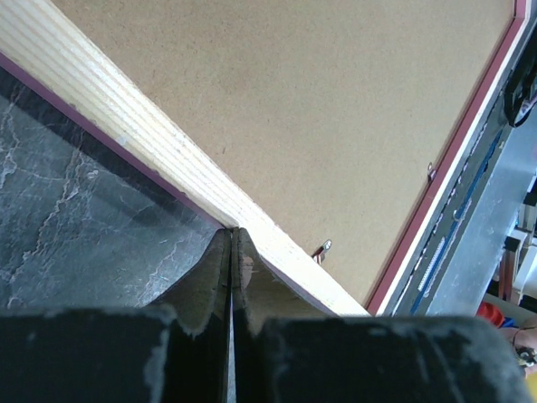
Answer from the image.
Is the gripper going to be short of the hardboard near (310, 74) even after moving 40mm in the direction it points? Yes or no?
Yes.
Tell me whether the hardboard near (310, 74) sits left of the fingers. Yes or no?
No.
